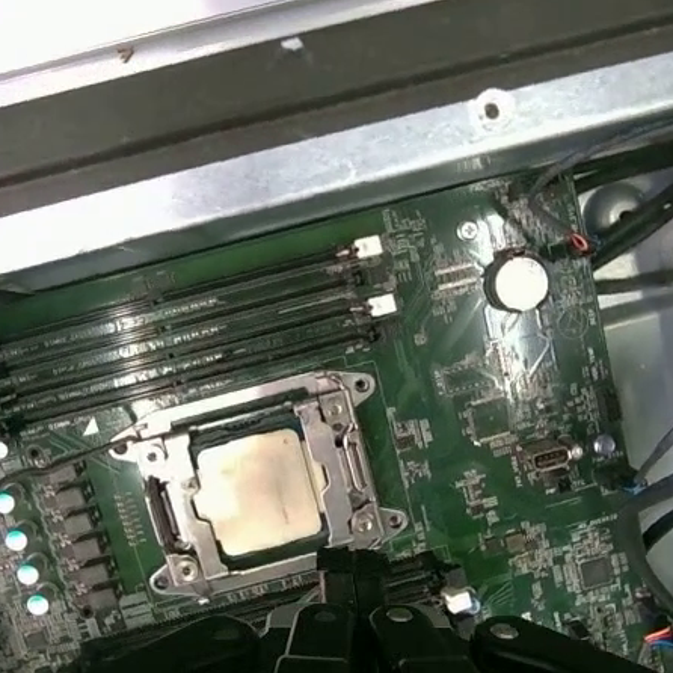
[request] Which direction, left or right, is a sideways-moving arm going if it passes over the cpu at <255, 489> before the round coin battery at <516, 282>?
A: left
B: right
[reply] B
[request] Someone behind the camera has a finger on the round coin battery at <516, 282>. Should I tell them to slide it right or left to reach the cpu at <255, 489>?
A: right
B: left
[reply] B
